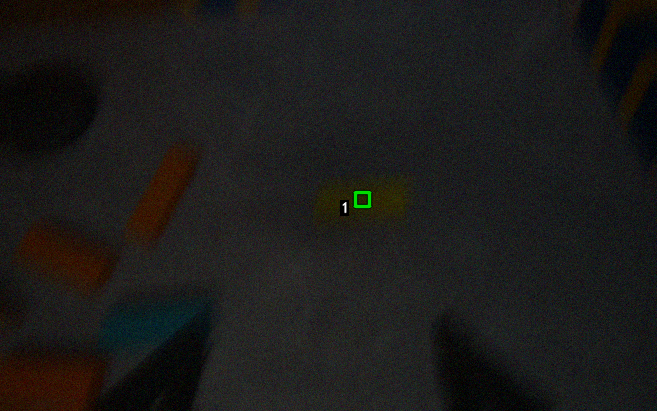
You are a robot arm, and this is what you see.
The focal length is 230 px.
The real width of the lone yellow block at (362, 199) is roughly 3.1 centimeters.
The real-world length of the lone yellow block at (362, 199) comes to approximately 8.9 centimeters.
